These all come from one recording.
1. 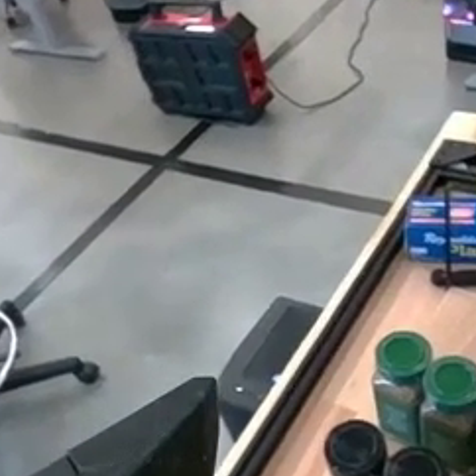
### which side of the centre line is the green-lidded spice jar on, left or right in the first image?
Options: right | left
right

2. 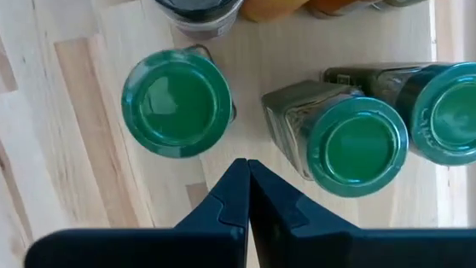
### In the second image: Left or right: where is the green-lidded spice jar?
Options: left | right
right

